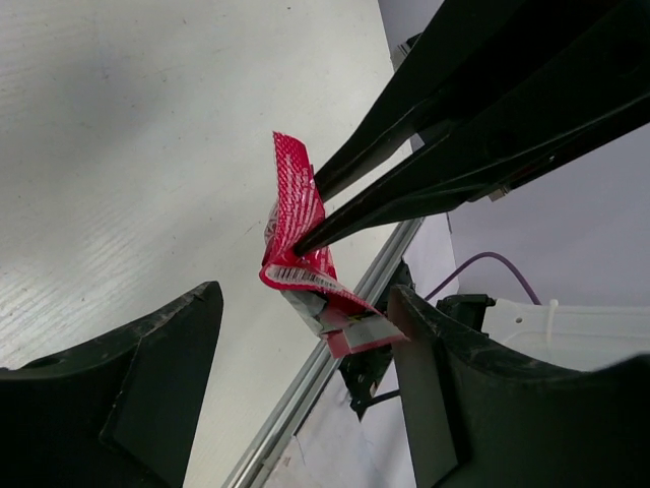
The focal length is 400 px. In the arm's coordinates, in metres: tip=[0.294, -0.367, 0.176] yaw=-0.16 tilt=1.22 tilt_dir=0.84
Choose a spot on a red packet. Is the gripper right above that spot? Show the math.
Red packet: pixel (337, 315)
Going straight down, the gripper lands at: (97, 280)
Offset right in the picture ~ -0.012 m (measured in the arm's xy plane; from this camera angle, the point appears right of the landing spot)
Offset up in the picture ~ -0.005 m
Picture right, in the arm's axes = (cos(yaw), sin(yaw)) = (cos(-0.16), sin(-0.16)) = (0.987, -0.159)
Picture up, in the arm's axes = (-sin(yaw), cos(yaw)) = (0.159, 0.987)
Move = offset right * picture right + offset up * picture up = -0.012 * (0.987, -0.159) + (-0.005) * (0.159, 0.987) = (-0.013, -0.003) m
Target = tip + move = (0.294, -0.367) + (-0.013, -0.003) = (0.281, -0.370) m
Length of the move = sqrt((-0.013)**2 + (-0.003)**2) = 0.013 m
Lined up (within 0.02 m)? 0.013 < 0.02, so yes
